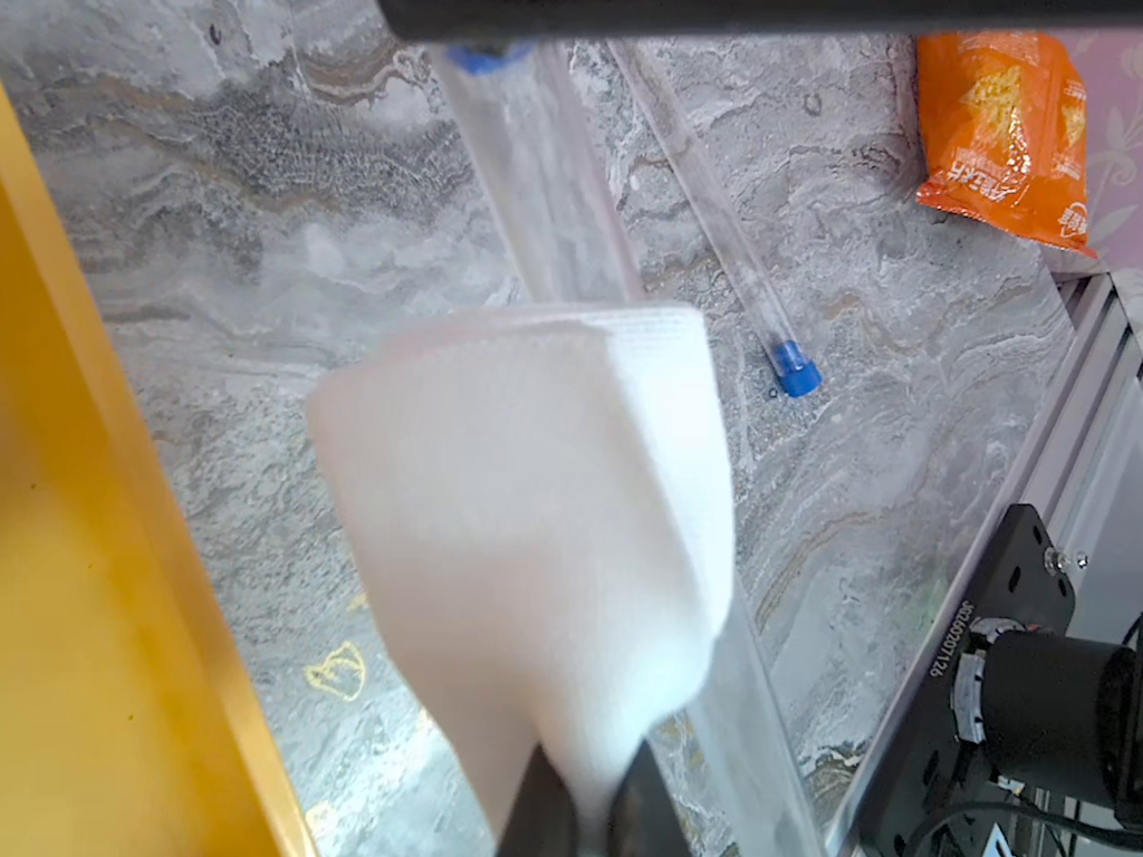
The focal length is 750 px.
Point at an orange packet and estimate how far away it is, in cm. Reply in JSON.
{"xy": [999, 85], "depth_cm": 37.7}
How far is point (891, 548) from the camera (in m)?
0.349
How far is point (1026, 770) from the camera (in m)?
0.326
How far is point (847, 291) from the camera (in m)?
0.356
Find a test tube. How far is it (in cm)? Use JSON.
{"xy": [798, 377], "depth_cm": 31.2}
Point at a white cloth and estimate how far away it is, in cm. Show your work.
Pixel: (493, 583)
Endpoints: (368, 600), (733, 530)
Size in the image = sqrt((733 - 368)^2 + (600 - 530)^2) = 372 px
Physical size ≈ 4.6 cm
Distance = focal length * physical size / size in the image = 750 * 4.6 / 372 = 9.3 cm
